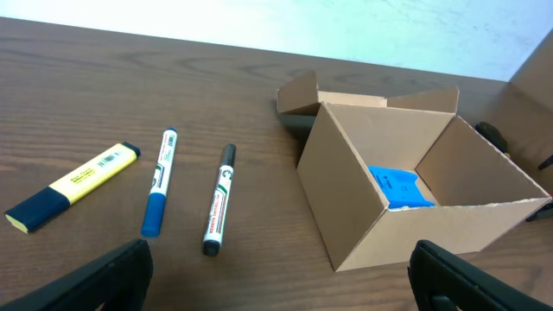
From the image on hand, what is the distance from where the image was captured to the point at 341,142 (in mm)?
250

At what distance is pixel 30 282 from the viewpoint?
0.20 m

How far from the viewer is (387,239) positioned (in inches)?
9.03

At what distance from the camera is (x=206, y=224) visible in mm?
265

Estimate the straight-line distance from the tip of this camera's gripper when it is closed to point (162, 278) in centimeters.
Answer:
16.7

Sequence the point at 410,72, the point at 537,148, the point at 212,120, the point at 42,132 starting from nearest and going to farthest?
the point at 42,132, the point at 212,120, the point at 537,148, the point at 410,72

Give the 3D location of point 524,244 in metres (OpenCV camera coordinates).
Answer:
(0.310, 0.111, 0.351)

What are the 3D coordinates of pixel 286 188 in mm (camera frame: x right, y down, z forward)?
(9, 38, 324)

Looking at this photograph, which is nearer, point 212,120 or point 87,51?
point 212,120

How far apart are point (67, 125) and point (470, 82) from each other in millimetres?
948

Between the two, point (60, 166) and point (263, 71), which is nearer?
point (60, 166)

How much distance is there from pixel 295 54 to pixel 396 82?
247 millimetres

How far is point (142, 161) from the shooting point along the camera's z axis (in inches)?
11.88

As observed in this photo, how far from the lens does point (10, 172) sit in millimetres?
256

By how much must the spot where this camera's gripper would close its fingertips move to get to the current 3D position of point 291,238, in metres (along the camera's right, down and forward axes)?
(0.014, 0.047, 0.182)

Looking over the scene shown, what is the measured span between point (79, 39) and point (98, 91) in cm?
16.3

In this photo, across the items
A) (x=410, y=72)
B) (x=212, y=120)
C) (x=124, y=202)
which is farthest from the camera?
(x=410, y=72)

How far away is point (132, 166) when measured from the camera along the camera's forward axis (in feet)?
0.97

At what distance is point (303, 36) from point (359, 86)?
0.17 meters

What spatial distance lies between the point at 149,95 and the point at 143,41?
183 mm

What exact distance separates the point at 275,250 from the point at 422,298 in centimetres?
18.7

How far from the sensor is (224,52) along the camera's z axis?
1.817ft

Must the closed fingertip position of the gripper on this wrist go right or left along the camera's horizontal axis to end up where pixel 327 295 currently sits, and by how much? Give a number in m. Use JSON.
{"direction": "right", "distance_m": 0.044}

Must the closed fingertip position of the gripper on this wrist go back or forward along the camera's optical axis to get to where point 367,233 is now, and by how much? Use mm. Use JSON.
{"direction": "forward", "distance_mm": 120}

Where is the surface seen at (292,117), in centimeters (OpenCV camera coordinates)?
(2.1, -5.9, 43.7)

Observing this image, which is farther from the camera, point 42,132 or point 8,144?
point 42,132

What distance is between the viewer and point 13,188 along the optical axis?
245 millimetres
